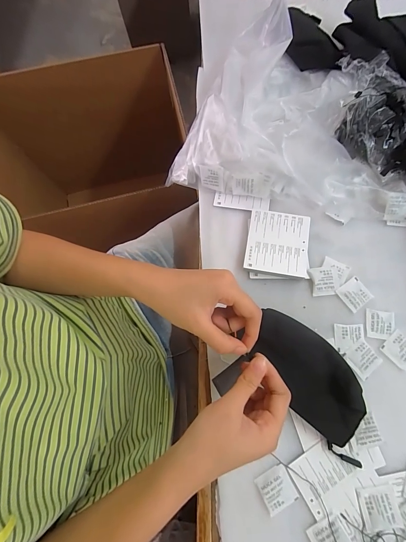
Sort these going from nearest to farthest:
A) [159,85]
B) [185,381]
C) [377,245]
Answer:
[377,245], [185,381], [159,85]

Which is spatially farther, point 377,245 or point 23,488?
point 377,245

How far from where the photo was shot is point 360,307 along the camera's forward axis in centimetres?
37.4

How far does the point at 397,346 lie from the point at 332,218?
0.203 m

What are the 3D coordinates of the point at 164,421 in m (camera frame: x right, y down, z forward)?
(-0.054, 0.217, 0.402)

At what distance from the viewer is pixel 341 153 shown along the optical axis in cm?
40.7

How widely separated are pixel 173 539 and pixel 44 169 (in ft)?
4.070

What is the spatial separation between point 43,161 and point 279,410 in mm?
1240

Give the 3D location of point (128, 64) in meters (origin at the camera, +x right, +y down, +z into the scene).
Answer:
(-0.214, -0.606, 0.803)

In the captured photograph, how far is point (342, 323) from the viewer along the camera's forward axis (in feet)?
1.216

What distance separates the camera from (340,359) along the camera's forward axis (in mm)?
328

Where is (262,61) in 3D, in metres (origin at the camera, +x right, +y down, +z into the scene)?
(0.102, -0.350, 0.443)

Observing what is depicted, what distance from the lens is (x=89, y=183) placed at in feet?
4.027

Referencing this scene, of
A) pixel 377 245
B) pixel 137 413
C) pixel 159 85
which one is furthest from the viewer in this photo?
pixel 159 85

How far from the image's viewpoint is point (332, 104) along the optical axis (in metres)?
0.432

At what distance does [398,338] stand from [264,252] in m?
0.217

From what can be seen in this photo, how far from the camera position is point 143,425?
0.375m

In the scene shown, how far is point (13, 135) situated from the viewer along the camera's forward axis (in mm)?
1000

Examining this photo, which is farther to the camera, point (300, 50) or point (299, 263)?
point (300, 50)

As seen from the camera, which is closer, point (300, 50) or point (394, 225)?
point (394, 225)

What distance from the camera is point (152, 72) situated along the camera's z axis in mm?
822

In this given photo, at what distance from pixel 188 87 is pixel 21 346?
1.895m

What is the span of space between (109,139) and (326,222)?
0.914 m
